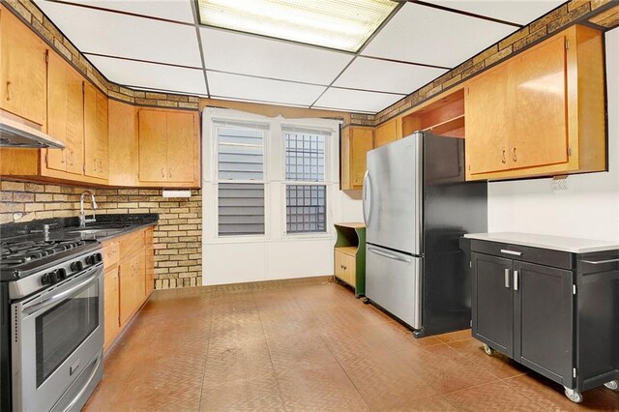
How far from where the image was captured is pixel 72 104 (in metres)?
2.54

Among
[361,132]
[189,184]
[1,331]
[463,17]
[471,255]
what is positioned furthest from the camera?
[361,132]

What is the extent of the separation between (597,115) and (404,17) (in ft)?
4.91

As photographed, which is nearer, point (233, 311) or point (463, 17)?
point (463, 17)

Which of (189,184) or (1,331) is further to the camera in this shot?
(189,184)

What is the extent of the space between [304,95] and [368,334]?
9.22ft

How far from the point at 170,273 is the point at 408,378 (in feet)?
10.4

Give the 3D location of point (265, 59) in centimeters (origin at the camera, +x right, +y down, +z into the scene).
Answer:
(-40, -135, 271)

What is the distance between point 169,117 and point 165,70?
0.85m

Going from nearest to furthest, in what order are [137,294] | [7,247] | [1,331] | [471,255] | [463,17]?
[1,331]
[7,247]
[463,17]
[471,255]
[137,294]

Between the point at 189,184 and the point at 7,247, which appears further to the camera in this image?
the point at 189,184

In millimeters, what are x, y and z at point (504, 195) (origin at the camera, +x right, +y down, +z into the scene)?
(1855, -97, 2807)

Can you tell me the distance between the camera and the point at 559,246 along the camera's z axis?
6.03 ft

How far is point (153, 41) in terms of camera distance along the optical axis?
2.40 meters

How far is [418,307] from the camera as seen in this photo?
2723 mm

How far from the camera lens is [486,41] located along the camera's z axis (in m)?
2.43

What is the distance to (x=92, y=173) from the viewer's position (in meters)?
2.89

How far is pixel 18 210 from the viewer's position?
228cm

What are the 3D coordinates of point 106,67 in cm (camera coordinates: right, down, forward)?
(-199, -136, 290)

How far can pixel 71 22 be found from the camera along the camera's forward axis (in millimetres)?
2168

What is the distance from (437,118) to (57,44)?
381 centimetres

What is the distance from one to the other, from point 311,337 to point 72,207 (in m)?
2.87

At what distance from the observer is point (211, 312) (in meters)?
3.33
